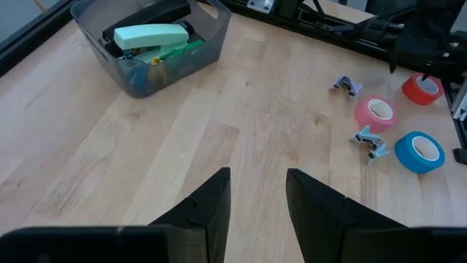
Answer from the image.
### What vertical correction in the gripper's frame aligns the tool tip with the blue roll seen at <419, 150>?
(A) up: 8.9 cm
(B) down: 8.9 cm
B

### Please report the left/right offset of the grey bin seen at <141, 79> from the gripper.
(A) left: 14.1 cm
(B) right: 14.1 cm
A

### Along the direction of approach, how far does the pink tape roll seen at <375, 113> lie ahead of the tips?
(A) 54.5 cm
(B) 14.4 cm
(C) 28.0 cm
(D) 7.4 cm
C

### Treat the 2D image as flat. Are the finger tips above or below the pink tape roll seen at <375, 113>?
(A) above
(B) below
B

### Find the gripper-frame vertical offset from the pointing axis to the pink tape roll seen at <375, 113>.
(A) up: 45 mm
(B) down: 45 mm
B

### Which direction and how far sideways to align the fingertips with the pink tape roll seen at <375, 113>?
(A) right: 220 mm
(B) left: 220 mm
A

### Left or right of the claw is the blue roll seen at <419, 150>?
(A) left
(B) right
B

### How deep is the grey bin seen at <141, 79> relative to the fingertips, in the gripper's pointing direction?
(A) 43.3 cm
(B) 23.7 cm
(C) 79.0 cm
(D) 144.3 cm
B

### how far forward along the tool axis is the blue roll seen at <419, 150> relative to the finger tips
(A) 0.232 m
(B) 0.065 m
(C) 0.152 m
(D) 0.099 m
A

